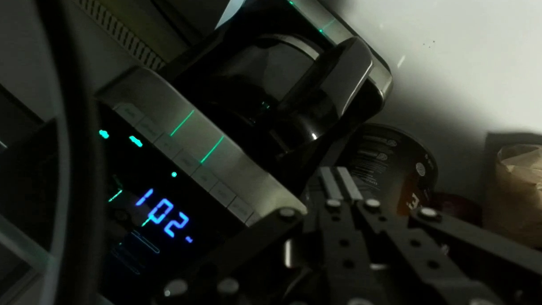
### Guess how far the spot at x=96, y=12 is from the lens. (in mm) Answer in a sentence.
In this image, the depth of the spot at x=96, y=12 is roughly 584 mm.

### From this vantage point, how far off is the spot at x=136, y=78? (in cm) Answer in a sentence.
The estimated depth of the spot at x=136, y=78 from the camera is 24 cm.

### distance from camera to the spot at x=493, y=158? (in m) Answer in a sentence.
The spot at x=493, y=158 has a depth from the camera of 0.39 m.

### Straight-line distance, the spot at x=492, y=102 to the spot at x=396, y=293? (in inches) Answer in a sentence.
The straight-line distance between the spot at x=492, y=102 and the spot at x=396, y=293 is 14 in.

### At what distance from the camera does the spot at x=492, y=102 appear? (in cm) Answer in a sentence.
The range from the camera to the spot at x=492, y=102 is 35 cm.

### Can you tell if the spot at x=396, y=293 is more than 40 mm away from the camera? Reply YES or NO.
YES

